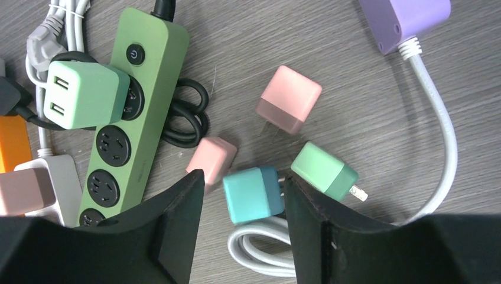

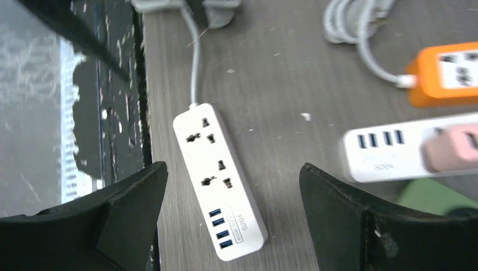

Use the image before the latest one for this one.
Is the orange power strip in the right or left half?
left
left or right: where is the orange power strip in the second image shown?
right
